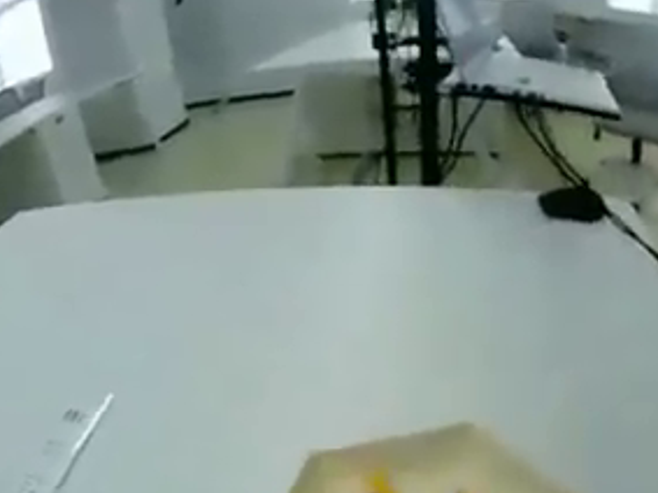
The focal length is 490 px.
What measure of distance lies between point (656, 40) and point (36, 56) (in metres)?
5.20

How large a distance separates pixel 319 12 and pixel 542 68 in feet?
12.50

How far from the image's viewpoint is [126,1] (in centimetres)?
349.7

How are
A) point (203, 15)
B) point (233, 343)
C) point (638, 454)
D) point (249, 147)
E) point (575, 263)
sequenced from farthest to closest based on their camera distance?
point (203, 15), point (249, 147), point (575, 263), point (233, 343), point (638, 454)

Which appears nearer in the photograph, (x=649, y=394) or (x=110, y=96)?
(x=649, y=394)

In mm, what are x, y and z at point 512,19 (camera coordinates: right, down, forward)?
(1580, -2075, 3837)

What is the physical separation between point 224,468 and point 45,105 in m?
3.55

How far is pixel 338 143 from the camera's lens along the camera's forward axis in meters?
2.75

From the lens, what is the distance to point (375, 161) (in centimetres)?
288.3

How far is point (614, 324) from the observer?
0.42 meters

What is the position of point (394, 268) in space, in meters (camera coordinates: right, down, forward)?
(0.073, 0.024, 0.550)

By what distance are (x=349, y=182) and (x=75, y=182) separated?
5.491 feet

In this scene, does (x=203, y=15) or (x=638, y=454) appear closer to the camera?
(x=638, y=454)

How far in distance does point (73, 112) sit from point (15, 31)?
2.68m

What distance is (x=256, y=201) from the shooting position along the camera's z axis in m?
0.76

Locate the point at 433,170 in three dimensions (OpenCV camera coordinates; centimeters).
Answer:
(19.1, -14.3, 89.1)

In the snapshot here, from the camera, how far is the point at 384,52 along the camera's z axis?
1590mm

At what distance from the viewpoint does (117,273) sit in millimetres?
633

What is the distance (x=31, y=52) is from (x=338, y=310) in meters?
5.22

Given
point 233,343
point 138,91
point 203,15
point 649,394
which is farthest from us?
point 203,15

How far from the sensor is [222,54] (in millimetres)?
4521

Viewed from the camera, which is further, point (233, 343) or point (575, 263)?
point (575, 263)

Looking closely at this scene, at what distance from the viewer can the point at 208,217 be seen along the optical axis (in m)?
0.74
